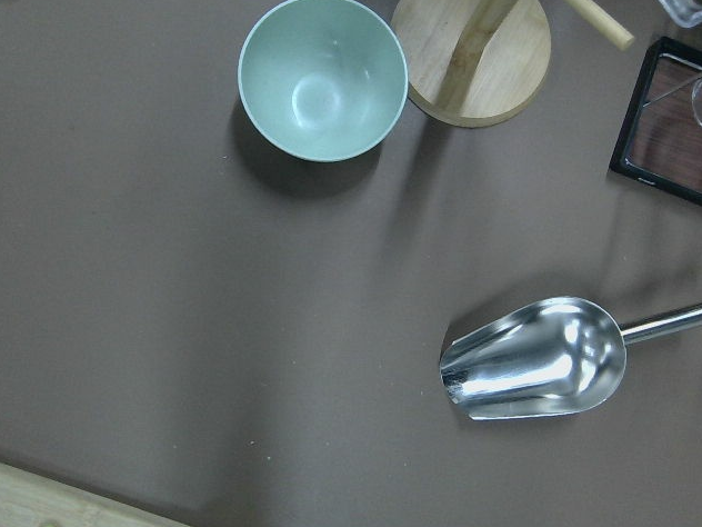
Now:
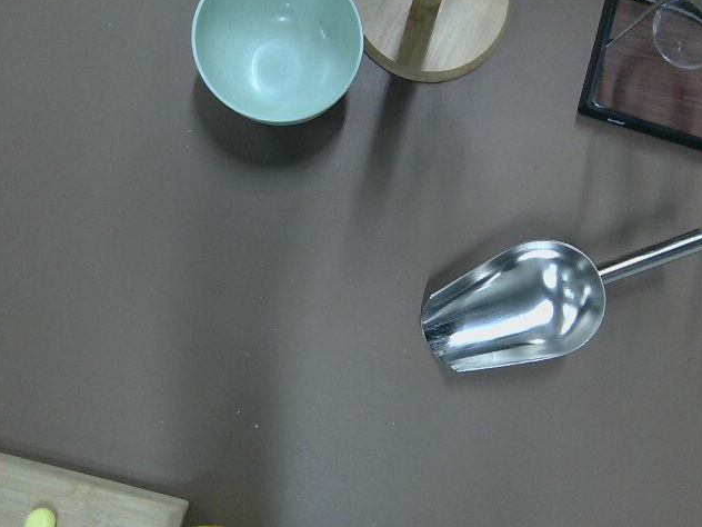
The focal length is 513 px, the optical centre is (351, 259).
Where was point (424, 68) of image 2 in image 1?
[462, 113]
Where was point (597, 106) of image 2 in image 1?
[629, 164]
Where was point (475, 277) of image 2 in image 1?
[497, 328]
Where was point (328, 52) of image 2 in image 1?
[369, 91]
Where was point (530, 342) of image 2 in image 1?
[547, 397]
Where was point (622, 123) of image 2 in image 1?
[652, 183]
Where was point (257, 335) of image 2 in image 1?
[275, 366]
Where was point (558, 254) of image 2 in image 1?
[580, 309]
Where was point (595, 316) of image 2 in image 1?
[614, 375]
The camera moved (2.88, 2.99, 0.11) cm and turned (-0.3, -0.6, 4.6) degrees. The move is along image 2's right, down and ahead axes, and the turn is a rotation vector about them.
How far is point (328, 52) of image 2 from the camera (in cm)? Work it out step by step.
Same point in image 1: (369, 91)
Lens distortion: small
Without the rotation = (369, 91) rotated by (0.3, 0.6, -4.6) degrees = (361, 87)
Parallax in y = 87 - 52 = 35 px
Pixels from centre = 87 - 259 = -172 px
Depth = (focal length * move down - pixels from centre * move ahead) / parallax = (513 * 2.99 - (-172) * 0.11) / 35 = (1533.87 - (-18.92)) / 35 = 1552.79 / 35 = 44.4 cm
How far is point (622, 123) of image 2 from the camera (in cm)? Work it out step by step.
Same point in image 1: (652, 183)
Lens distortion: small
Without the rotation = (652, 183) rotated by (0.3, 0.6, -4.6) degrees = (652, 155)
Parallax in y = 155 - 123 = 32 px
Pixels from centre = 155 - 259 = -104 px
Depth = (focal length * move down - pixels from centre * move ahead) / parallax = (513 * 2.99 - (-104) * 0.11) / 32 = (1533.87 - (-11.44)) / 32 = 1545.31 / 32 = 48.3 cm
